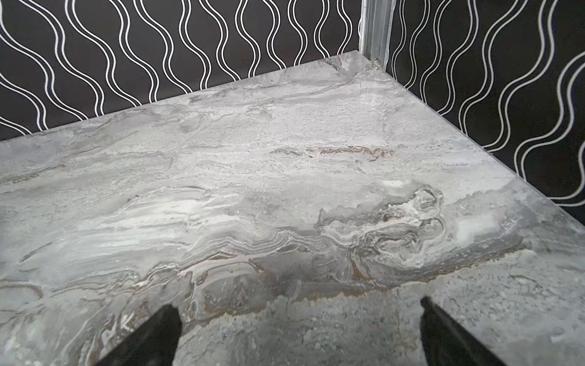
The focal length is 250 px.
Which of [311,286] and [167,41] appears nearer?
[311,286]

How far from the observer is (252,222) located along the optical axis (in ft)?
0.688

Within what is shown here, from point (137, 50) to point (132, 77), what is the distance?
40mm

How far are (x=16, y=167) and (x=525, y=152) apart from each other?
21.57 inches

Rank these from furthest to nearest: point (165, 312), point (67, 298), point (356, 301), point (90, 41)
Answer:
1. point (90, 41)
2. point (67, 298)
3. point (356, 301)
4. point (165, 312)

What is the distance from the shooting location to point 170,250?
0.201m

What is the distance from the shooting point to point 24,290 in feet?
0.635

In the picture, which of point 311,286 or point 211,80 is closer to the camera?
point 311,286

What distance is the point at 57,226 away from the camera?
0.232 meters

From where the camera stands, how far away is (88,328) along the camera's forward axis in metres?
0.169

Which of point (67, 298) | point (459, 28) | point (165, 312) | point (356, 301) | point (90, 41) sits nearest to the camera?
point (165, 312)

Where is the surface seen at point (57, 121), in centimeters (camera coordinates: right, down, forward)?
(-36.5, -9.0, 39.5)

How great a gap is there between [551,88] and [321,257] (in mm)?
221

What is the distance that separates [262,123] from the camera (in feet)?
1.014

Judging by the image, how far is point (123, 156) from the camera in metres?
0.294

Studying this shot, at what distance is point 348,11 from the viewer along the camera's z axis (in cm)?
39.3

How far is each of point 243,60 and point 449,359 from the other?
1.392 feet

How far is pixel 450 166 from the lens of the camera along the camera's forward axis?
226 millimetres

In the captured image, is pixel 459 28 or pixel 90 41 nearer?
pixel 459 28

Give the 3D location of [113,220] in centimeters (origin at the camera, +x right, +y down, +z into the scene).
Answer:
(-16.2, 3.2, 22.9)

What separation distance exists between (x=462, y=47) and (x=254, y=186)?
257mm

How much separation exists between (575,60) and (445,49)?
123 mm

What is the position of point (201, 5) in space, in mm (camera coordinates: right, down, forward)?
(-128, -234, 348)
